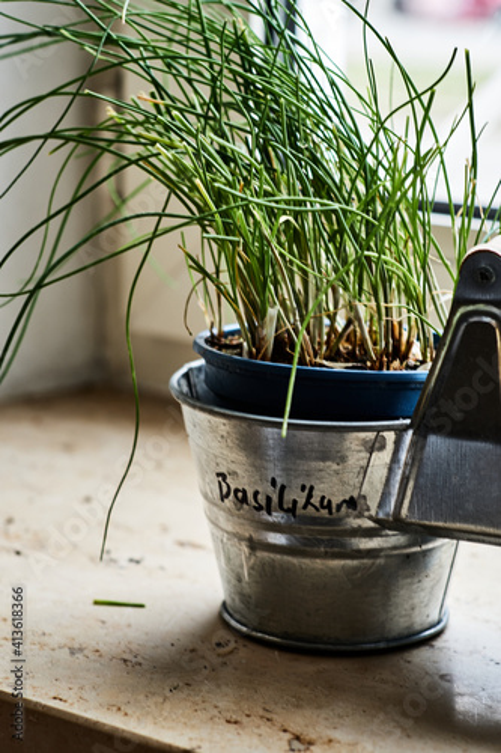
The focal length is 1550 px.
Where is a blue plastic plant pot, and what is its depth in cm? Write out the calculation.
Location: (309, 389)
Opposite edges: (206, 374), (414, 401)
Apparent size = sqrt((414 - 206)^2 + (401 - 374)^2) = 210 px
True size ≈ 10.1 cm
Depth = focal length * true size / apparent size = 1550 * 10.1 / 210 = 74.5 cm
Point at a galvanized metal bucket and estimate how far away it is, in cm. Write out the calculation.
Location: (309, 529)
Opposite edges: (173, 378), (411, 640)
Apparent size = sqrt((411 - 173)^2 + (640 - 378)^2) = 354 px
True size ≈ 17.5 cm
Depth = focal length * true size / apparent size = 1550 * 17.5 / 354 = 76.6 cm
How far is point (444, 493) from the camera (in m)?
0.718
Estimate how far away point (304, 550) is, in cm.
76.1
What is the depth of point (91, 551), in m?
0.946
